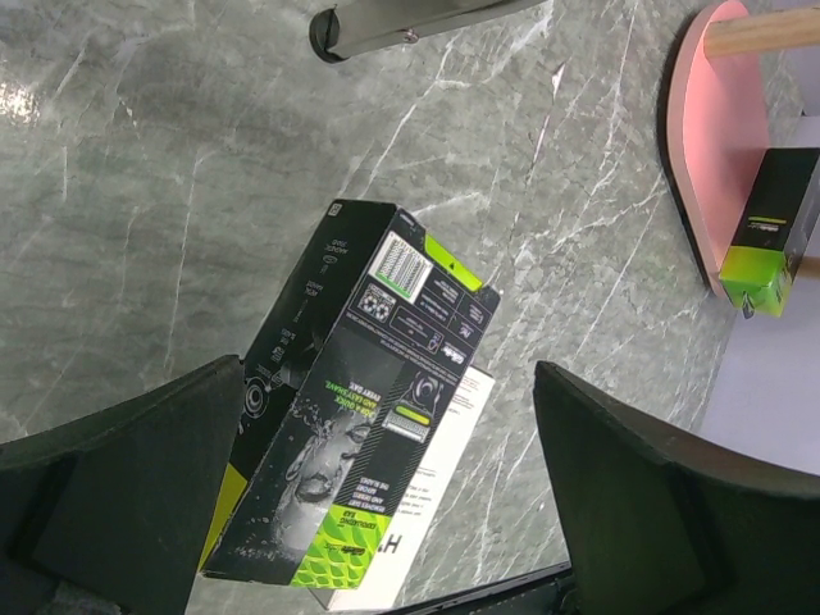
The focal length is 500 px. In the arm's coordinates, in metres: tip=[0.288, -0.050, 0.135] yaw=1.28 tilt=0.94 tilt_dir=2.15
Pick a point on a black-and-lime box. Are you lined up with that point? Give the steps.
Black-and-lime box: at (363, 349)
Where the gripper would land, going straight down: (225, 303)
Offset right in the picture ~ 0.042 m
Offset up in the picture ~ -0.018 m
Picture right, in the arm's axes = (cos(yaw), sin(yaw)) = (cos(1.28), sin(1.28)) = (0.287, 0.958)
Picture up, in the arm's axes = (-sin(yaw), cos(yaw)) = (-0.958, 0.287)
Move = offset right * picture right + offset up * picture up = 0.042 * (0.287, 0.958) + (-0.018) * (-0.958, 0.287) = (0.029, 0.035) m
New position = tip + move = (0.288, -0.050) + (0.029, 0.035) = (0.317, -0.015) m
Distance to move = sqrt(0.029**2 + 0.035**2) = 0.045 m
Lined up (within 0.02 m)? 0.045 >= 0.02, so no
